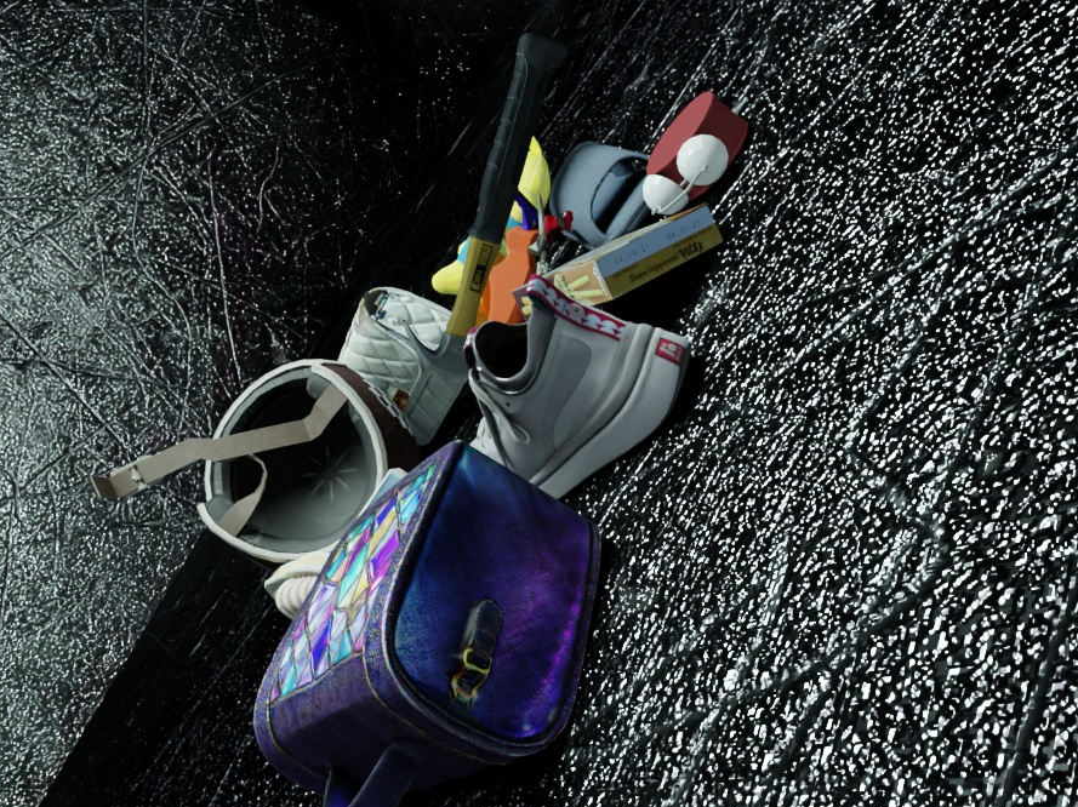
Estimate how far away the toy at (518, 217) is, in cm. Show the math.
Endpoints: (541, 146), (435, 292)
Physical span: about 23.1 cm
Apparent span = sqrt((541 - 435)^2 + (292 - 146)^2) = 180 px
Focal length: about 1110 px
Distance = focal length * physical span / apparent span = 1110 * 23.1 / 180 = 142.4 cm
